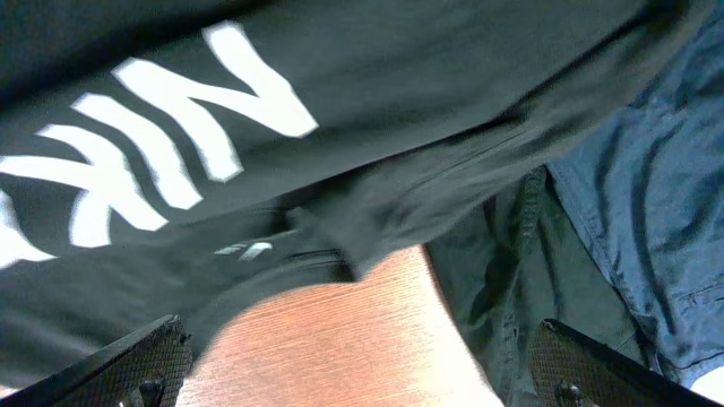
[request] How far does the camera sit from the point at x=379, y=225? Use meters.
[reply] around 0.239 meters
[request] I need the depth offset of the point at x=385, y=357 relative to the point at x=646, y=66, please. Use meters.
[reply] around 0.097 meters
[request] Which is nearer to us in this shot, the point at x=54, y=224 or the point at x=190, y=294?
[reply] the point at x=54, y=224
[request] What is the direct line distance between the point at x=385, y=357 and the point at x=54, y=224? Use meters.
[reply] around 0.248 meters
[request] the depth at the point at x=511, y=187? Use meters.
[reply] around 0.244 meters
